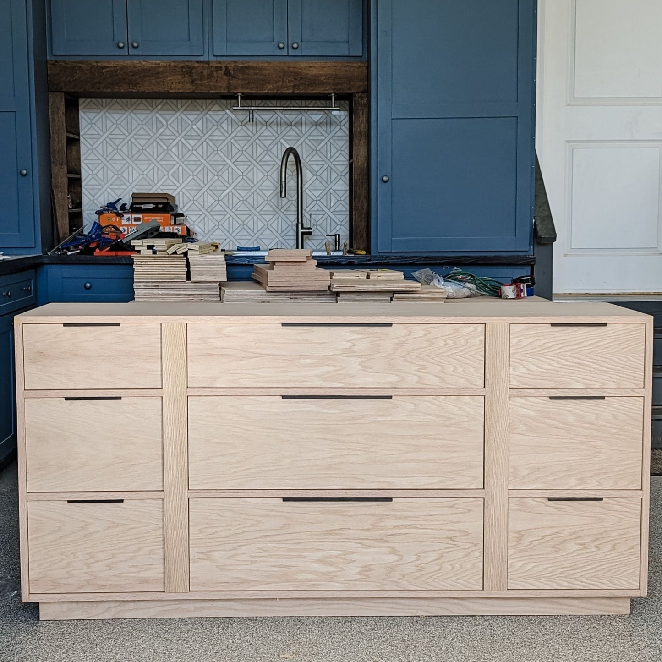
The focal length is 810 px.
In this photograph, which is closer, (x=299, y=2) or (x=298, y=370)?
(x=298, y=370)

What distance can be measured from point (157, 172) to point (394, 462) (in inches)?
113

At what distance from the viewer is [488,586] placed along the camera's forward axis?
2129 millimetres

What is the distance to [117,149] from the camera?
4.42 metres

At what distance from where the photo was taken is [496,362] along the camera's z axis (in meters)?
2.09

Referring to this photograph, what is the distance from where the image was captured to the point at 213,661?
1.93 meters

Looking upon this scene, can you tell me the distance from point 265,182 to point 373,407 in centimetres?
265

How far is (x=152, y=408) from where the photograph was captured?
6.82ft

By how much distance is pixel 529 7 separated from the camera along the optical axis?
151 inches

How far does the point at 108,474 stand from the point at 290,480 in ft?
1.54

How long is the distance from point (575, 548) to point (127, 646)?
3.84 feet

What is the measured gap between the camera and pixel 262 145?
445 cm

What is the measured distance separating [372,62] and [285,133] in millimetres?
729

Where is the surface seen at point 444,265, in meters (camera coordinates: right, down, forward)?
(0.55, -0.32, 3.94)

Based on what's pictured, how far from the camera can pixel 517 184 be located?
12.9 feet

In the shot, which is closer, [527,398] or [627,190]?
[527,398]

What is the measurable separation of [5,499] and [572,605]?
211cm

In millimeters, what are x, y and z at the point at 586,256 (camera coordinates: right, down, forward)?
(1527, -444, 4836)

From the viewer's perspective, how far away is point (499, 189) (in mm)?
3945

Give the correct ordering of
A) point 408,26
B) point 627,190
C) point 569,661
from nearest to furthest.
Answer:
point 569,661
point 408,26
point 627,190

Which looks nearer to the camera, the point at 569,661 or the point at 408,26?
the point at 569,661

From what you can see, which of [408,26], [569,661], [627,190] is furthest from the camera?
[627,190]

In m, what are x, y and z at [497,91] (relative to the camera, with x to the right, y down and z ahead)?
(0.80, -1.15, 3.89)
